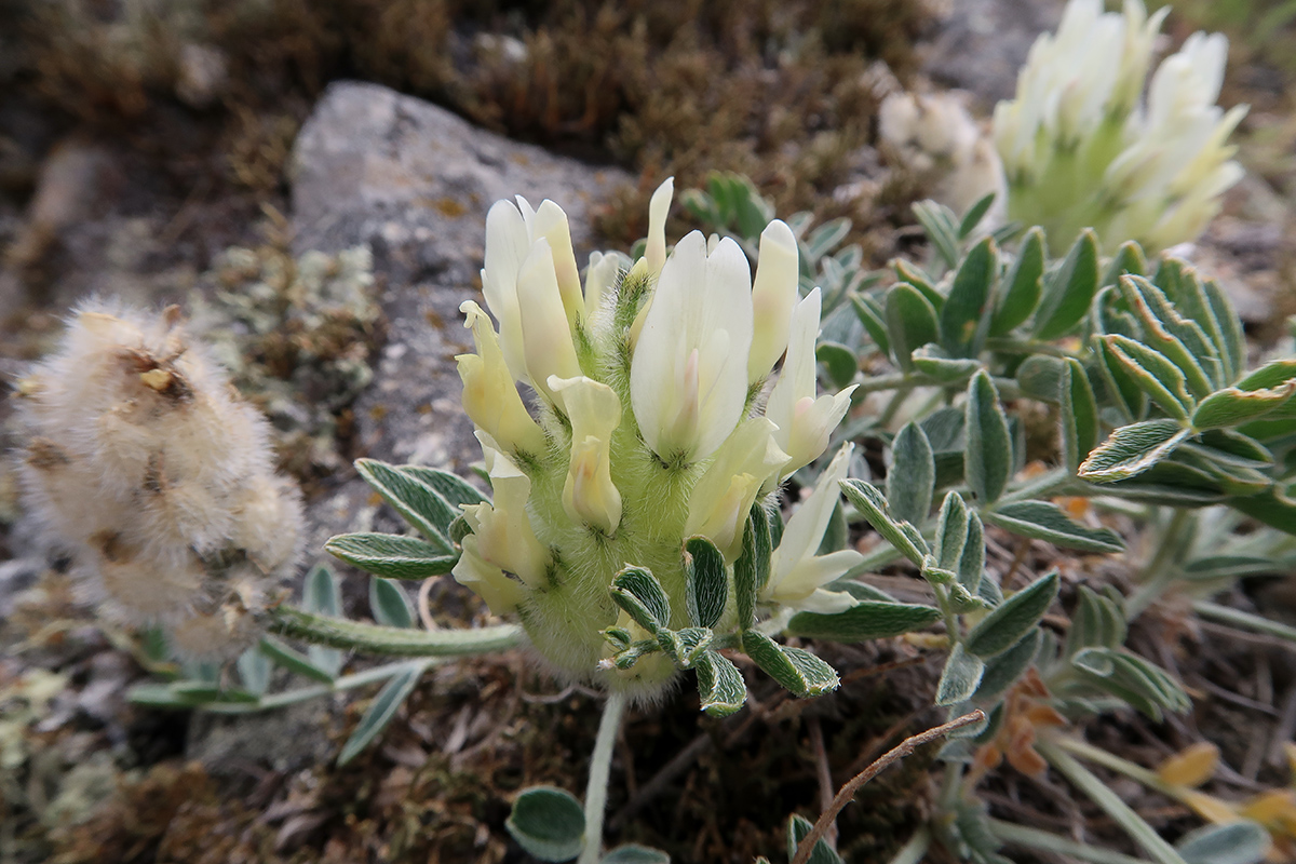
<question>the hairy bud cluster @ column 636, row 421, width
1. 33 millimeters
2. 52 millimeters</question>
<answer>1.</answer>
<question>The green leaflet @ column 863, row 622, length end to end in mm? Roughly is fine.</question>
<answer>14 millimeters</answer>
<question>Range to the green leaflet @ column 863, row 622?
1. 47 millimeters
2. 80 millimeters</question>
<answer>2.</answer>
